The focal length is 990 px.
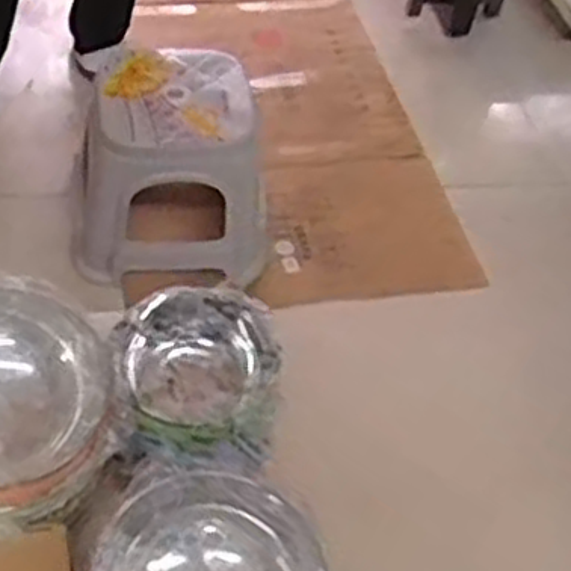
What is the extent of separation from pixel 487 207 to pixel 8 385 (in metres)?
1.32

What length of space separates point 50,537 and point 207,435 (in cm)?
13.0

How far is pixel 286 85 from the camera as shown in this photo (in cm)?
202.5

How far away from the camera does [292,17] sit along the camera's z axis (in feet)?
7.33

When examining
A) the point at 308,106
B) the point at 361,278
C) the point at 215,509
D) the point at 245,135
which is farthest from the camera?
the point at 308,106

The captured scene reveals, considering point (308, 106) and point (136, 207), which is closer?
point (136, 207)

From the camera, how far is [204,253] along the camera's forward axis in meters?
1.67

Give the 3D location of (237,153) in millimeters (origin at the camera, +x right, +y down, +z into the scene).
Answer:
(-75, -209, 1560)

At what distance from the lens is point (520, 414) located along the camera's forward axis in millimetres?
1694

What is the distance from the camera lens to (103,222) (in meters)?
1.63

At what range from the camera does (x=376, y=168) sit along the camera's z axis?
1953mm

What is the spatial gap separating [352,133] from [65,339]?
4.328 ft

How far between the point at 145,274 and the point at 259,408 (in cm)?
93.6

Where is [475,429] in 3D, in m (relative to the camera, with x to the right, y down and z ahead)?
(0.300, 0.228, 1.682)

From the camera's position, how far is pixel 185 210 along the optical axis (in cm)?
164.8

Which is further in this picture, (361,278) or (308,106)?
(308,106)

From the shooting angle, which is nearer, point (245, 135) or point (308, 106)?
point (245, 135)

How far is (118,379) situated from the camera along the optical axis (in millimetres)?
730

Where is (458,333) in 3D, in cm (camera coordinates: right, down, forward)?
(28.9, 7.7, 174.7)

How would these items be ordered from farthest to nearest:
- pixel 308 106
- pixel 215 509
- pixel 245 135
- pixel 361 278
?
pixel 308 106 > pixel 361 278 > pixel 245 135 > pixel 215 509

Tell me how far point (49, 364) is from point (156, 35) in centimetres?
147.5

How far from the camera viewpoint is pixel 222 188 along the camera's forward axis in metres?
1.60

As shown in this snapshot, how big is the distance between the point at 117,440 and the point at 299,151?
126.1 cm
